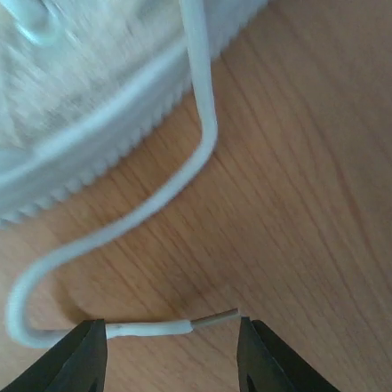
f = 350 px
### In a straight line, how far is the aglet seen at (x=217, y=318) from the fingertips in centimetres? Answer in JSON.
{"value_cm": 5.3}

